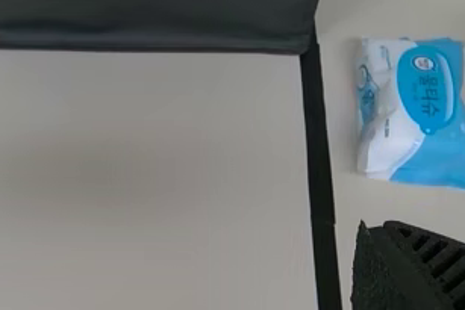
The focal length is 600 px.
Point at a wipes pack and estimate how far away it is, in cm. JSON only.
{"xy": [415, 135], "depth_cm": 44.8}
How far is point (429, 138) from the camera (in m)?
0.447
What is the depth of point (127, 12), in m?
0.512
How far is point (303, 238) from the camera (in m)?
0.468
